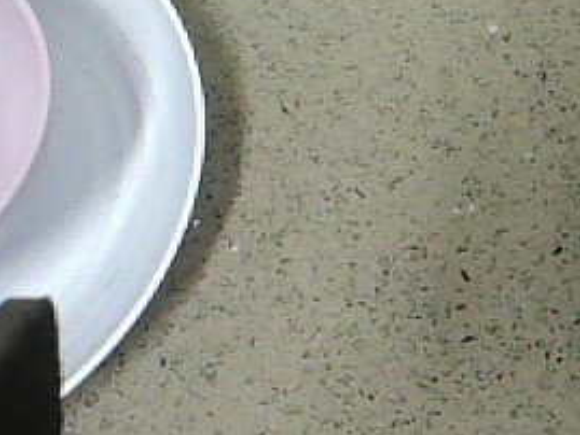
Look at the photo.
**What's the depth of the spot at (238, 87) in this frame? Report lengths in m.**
0.379

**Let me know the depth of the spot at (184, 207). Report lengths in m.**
0.327

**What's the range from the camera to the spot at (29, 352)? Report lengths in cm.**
10.8

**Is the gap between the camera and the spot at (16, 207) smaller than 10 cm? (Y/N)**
N

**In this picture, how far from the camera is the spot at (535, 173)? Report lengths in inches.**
14.2

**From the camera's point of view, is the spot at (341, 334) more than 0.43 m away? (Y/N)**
N

